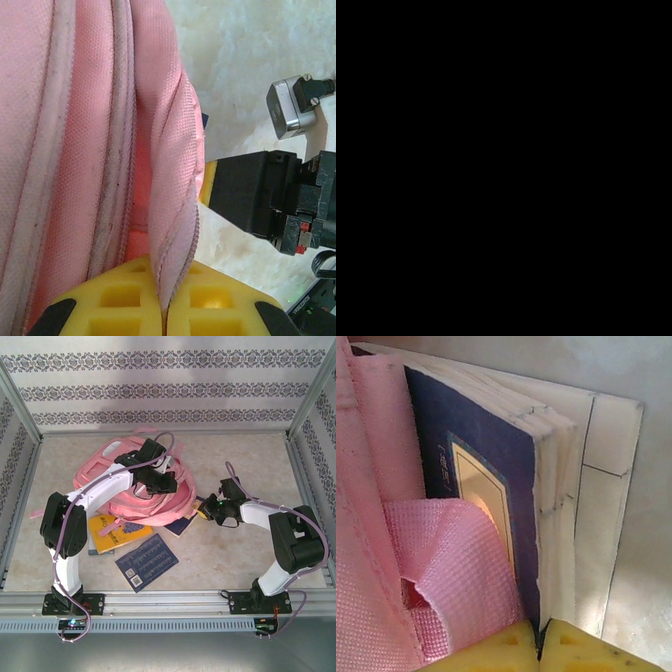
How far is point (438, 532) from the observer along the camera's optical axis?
9.9cm

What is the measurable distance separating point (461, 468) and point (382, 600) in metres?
0.04

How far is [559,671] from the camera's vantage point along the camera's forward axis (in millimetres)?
65

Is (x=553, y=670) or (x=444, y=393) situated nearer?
(x=553, y=670)

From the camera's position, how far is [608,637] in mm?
111

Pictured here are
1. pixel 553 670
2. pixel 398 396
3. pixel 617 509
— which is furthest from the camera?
pixel 398 396

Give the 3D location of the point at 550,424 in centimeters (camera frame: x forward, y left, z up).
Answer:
(7.7, -1.0, 1.7)

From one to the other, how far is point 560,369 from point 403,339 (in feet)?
0.24

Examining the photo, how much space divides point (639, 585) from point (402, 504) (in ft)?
0.23

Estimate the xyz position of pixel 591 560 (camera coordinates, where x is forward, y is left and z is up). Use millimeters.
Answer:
(103, -26, -17)

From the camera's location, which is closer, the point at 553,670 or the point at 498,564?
the point at 553,670

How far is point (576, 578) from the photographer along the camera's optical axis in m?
0.11

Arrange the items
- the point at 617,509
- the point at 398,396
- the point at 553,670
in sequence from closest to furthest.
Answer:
the point at 553,670 → the point at 617,509 → the point at 398,396

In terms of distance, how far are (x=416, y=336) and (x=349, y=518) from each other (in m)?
0.07

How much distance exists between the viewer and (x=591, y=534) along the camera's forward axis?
9.9 cm

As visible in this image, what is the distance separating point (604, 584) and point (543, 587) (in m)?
0.03

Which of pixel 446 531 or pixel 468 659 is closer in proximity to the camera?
pixel 468 659

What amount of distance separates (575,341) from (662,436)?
0.03 metres

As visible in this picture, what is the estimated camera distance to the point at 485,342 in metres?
0.10

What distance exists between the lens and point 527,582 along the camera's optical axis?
0.09 m

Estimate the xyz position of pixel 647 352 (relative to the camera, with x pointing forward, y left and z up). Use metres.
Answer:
(0.070, -0.030, 0.031)

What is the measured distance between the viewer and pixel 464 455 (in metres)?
0.10

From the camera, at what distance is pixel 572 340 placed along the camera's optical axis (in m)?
0.08
